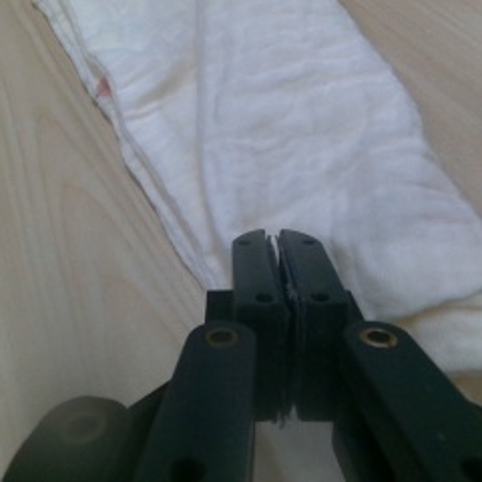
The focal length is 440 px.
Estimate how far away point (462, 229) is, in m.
0.09
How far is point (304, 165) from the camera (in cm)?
11.8
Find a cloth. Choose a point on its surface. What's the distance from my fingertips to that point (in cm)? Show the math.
Where the fingertips would meet: at (268, 266), depth ≈ 11.2 cm
Cloth: at (248, 93), depth ≈ 14.1 cm
Forward = object depth - fingertip depth = 14.1 - 11.2 = 2.9 cm
Right of the fingertips ≈ -0.4 cm
Down from the fingertips ≈ -5.4 cm
Straight-line distance = √(forward² + right² + down²) = √(2.9² + (-0.4)² + (-5.4)²) = 6.1 cm
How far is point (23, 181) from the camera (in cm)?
15.9
